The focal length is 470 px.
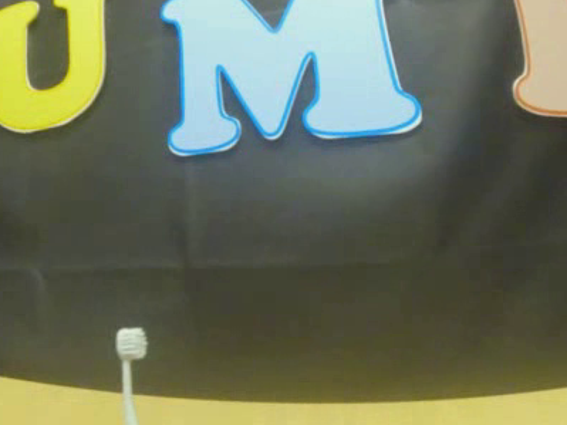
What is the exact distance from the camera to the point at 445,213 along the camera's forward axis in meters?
0.559

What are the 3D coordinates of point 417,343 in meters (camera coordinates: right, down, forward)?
(0.181, 0.193, 0.566)

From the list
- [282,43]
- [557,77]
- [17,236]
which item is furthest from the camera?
[17,236]

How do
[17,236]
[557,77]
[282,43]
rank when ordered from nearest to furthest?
[557,77] → [282,43] → [17,236]

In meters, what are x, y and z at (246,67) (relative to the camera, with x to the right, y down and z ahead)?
(-0.050, -0.239, 0.627)

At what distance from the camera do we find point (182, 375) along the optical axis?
63.3 centimetres

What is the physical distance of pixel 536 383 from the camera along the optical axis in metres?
0.539

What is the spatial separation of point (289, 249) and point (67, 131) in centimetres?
43.9

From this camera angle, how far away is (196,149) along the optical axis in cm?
64.7

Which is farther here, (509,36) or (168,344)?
(168,344)

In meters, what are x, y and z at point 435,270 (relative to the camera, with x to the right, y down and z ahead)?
(0.197, 0.081, 0.563)

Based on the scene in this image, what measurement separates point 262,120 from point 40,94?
17.08 inches

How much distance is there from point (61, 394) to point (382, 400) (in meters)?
0.453

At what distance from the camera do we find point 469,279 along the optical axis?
21.86 inches

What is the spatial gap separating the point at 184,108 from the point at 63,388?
0.498m

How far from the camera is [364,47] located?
57.8 centimetres

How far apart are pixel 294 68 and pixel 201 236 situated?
298mm

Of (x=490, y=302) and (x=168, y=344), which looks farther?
(x=168, y=344)

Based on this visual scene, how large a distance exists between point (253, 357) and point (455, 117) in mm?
461

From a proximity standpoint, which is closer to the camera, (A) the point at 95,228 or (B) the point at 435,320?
(B) the point at 435,320

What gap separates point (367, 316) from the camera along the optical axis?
57.9cm

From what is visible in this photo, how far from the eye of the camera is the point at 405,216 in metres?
0.568

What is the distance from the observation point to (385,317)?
0.575 metres
